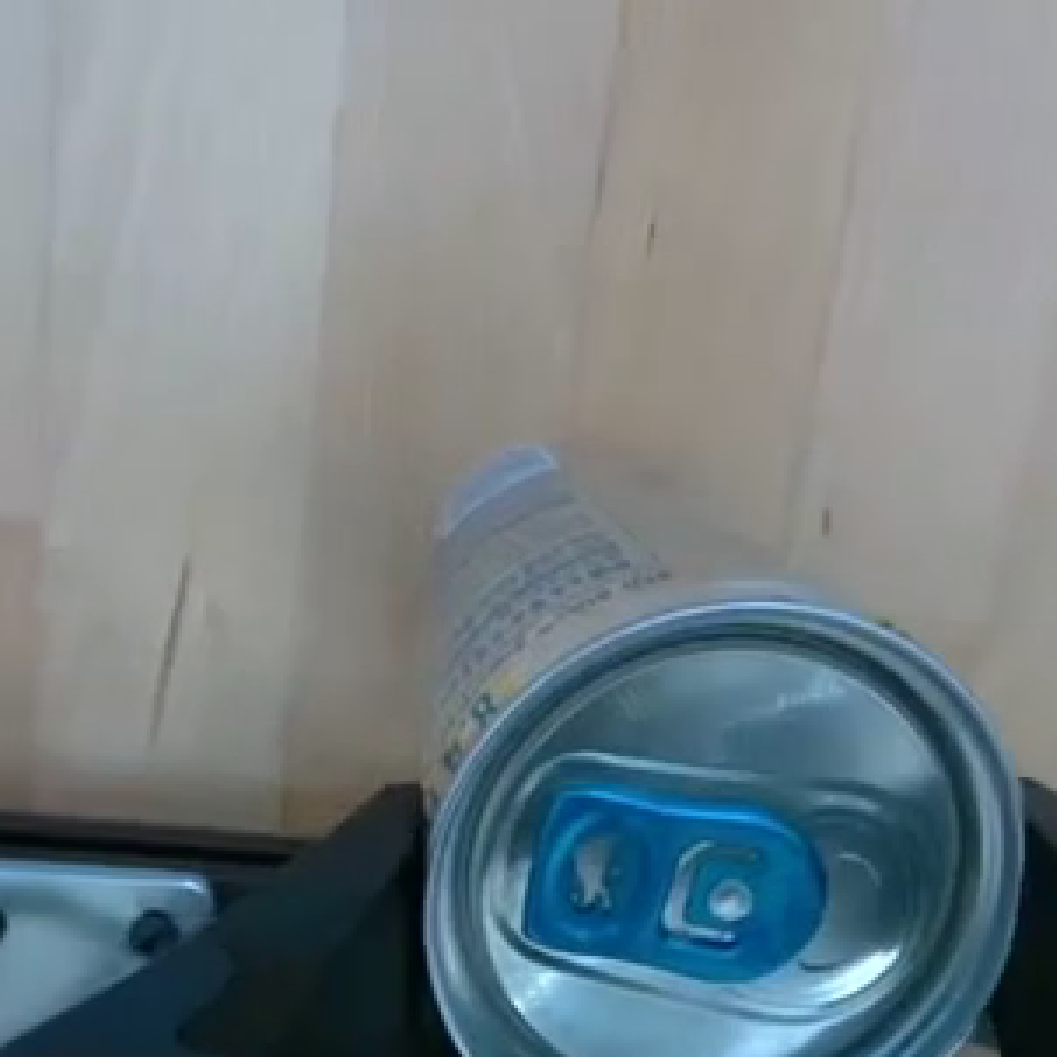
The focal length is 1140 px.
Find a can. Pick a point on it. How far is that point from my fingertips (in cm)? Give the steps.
Where the fingertips would meet: pixel (668, 832), depth ~ 11.0 cm
Can: pixel (719, 908), depth ~ 9.0 cm
Ahead = object depth - fingertip depth = 9.0 - 11.0 = -2.0 cm
Right of the fingertips ~ 0.2 cm
Down from the fingertips ~ 0.3 cm
Distance = sqrt(ahead**2 + right**2 + down**2) = sqrt((-2.0)**2 + 0.2**2 + 0.3**2) = 2.0 cm
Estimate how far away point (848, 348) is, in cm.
21.7
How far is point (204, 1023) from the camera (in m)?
0.062
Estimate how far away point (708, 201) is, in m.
0.207
